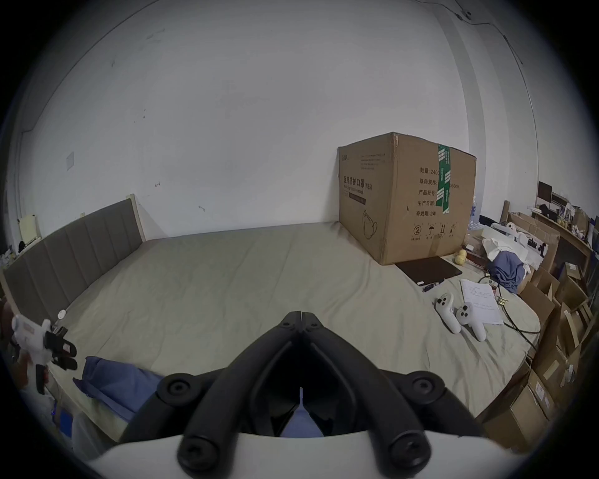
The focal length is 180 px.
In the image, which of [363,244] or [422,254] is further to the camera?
[363,244]

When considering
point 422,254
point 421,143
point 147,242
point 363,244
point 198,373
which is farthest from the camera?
point 147,242

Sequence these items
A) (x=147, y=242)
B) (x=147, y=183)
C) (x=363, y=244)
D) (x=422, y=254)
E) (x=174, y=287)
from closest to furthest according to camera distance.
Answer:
(x=174, y=287)
(x=422, y=254)
(x=363, y=244)
(x=147, y=183)
(x=147, y=242)

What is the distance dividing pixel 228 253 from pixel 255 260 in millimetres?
165

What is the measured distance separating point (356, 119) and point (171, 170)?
1.25 m

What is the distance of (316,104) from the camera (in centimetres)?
87.4

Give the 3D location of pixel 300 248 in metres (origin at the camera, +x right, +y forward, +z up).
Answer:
(0.006, 0.807, -0.040)

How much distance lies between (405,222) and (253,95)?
42.28 inches

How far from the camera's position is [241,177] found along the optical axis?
101.9 cm

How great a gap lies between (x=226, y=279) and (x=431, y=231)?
2.725ft

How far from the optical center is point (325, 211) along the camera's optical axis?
1.16 metres

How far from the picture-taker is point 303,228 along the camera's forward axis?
1069 millimetres

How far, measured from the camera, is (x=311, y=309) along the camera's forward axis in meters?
0.45

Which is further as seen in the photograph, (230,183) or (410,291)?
(230,183)

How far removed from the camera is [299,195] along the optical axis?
110.3 centimetres

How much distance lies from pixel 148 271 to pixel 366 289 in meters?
0.93

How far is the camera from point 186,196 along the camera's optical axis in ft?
3.33

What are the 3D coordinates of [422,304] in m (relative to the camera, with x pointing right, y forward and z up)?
(0.361, 0.417, -0.188)

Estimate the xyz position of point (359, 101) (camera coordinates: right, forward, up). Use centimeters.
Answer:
(38.9, 86.9, 88.9)

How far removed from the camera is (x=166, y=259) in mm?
747

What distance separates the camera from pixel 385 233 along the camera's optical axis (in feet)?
2.00

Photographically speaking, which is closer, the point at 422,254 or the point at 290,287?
the point at 290,287

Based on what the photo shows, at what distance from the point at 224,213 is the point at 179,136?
2.042 ft
